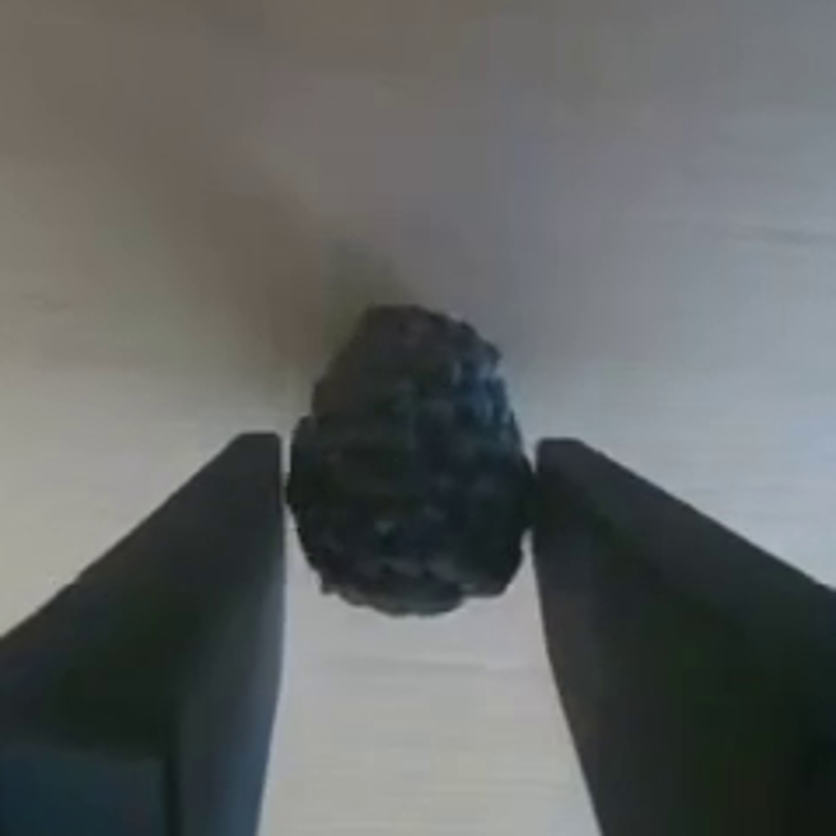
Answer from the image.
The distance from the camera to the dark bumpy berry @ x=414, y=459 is 9.9 centimetres.
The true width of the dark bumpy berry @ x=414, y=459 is 2.2 centimetres.
